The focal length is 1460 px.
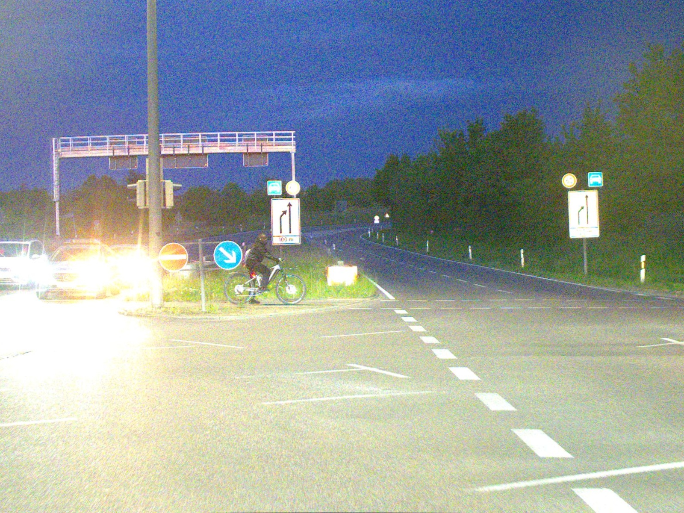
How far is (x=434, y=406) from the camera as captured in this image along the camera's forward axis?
547 inches

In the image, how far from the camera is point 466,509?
850 centimetres

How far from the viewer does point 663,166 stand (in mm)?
59155

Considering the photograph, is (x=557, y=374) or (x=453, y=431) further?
(x=557, y=374)

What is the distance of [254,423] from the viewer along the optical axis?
41.6 feet

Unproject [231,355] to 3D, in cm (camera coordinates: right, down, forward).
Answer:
(-150, 134, 1995)

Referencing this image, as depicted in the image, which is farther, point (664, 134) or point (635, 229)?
point (635, 229)

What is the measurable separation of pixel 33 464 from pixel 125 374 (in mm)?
6799

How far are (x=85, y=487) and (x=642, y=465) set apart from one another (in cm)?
388

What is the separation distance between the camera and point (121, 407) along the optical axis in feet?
45.0

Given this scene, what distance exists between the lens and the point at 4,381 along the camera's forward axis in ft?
52.7

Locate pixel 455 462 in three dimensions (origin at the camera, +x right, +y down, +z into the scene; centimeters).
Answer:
(80, 145, 1042)

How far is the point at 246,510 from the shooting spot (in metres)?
8.40

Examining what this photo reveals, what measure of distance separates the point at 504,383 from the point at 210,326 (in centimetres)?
1073

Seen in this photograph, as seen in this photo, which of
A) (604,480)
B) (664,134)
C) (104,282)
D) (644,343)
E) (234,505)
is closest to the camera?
(234,505)

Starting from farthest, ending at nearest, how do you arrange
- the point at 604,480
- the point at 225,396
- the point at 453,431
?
the point at 225,396 > the point at 453,431 > the point at 604,480

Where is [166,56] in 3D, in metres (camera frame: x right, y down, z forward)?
(-3.93, -4.46, 32.85)

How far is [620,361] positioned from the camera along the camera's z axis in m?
19.1

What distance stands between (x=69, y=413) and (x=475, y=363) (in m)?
6.86

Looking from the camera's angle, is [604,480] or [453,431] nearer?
[604,480]

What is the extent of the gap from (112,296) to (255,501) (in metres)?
30.7

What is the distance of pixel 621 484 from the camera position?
937 centimetres

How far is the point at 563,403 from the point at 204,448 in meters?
4.53
